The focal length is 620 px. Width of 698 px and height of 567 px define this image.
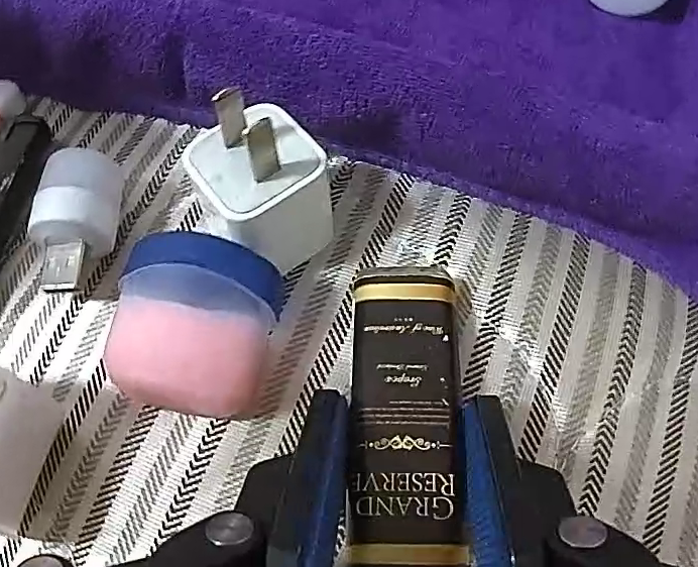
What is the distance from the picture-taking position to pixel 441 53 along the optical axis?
178 mm

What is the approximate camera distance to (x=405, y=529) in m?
0.10

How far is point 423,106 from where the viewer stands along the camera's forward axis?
130 millimetres

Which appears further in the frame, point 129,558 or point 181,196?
point 181,196

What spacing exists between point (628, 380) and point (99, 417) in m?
0.12

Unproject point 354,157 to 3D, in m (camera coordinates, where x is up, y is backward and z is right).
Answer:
(0.033, -0.160, 0.001)

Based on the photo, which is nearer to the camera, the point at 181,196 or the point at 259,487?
the point at 259,487

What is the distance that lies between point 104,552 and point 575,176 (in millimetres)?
130

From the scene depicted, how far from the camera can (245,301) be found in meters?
0.12

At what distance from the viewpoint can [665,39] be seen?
0.18 meters

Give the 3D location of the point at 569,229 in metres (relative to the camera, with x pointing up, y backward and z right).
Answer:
(0.013, -0.148, 0.055)

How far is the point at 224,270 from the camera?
0.411 feet

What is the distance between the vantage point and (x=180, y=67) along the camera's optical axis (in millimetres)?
153

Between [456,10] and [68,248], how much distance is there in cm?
14.2

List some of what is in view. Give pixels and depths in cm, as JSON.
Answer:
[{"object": "blue lid", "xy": [205, 255], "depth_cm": 12.7}, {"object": "white wall plug", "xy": [259, 186], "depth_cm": 12.6}, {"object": "small white USB light", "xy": [73, 206], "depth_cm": 13.6}]

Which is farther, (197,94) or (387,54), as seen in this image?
(197,94)

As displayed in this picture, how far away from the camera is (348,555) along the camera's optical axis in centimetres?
10.6

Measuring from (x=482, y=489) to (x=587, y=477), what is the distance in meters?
0.04
